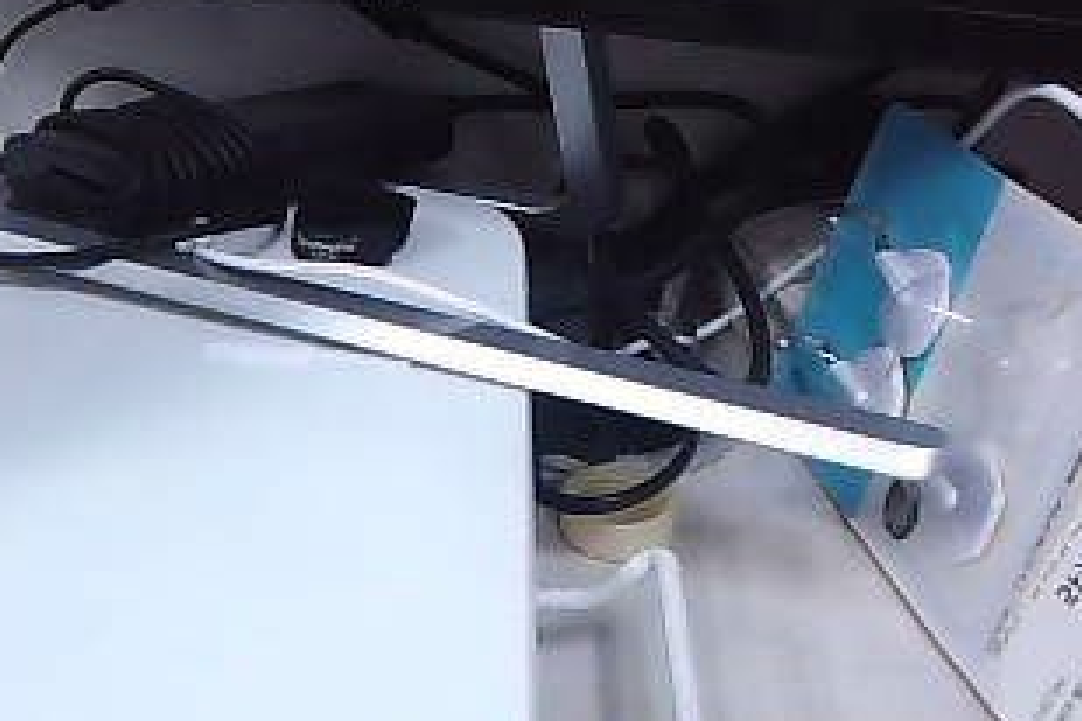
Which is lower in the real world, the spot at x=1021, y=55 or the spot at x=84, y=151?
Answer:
The spot at x=84, y=151
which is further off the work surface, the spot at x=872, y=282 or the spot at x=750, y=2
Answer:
The spot at x=750, y=2
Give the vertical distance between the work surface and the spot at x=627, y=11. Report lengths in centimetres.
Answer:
8.2 centimeters
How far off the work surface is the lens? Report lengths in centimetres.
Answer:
19.3 centimeters
